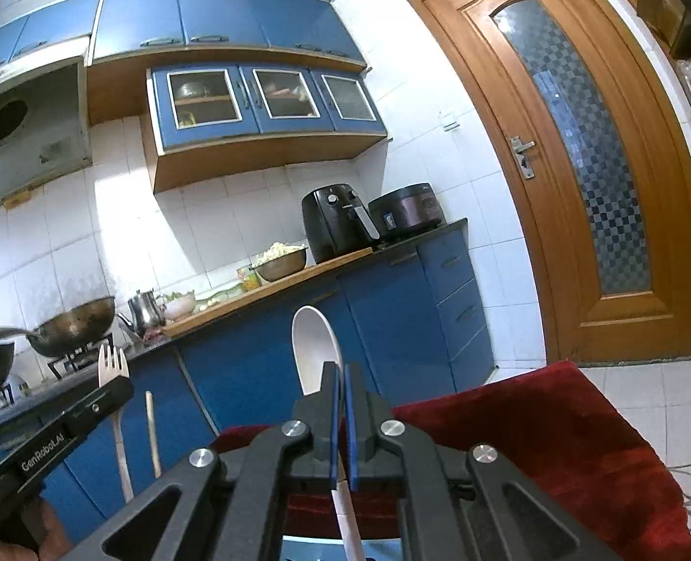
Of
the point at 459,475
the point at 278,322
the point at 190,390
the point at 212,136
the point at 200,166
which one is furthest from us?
the point at 200,166

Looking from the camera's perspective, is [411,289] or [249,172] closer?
[411,289]

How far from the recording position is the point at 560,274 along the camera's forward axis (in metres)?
1.018

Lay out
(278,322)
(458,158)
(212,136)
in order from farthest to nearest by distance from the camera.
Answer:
(458,158) → (212,136) → (278,322)

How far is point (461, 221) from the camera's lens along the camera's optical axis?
1262 mm

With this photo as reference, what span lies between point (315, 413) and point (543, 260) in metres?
1.294

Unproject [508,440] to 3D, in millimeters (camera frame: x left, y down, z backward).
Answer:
(-164, 157, -235)

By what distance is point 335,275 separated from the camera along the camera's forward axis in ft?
2.685

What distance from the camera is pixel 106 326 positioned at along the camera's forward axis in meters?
0.621

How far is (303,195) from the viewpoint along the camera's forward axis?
1400 mm

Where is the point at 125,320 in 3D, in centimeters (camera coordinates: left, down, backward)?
(75.9, 12.9, -82.0)

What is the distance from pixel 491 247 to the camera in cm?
123.7

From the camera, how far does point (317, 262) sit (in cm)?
117.1

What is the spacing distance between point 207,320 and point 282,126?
0.800 m

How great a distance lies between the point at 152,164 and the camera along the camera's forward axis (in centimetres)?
85.3

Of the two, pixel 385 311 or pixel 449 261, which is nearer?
pixel 385 311

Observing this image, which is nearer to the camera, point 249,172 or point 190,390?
point 190,390

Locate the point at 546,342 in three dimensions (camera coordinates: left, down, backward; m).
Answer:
(-0.932, 0.274, -1.133)

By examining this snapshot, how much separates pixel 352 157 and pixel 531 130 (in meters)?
0.989

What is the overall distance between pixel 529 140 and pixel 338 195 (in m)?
0.819

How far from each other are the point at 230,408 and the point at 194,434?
106 millimetres

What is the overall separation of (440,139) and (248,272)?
3.400 feet

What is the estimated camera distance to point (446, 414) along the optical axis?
1.070 ft
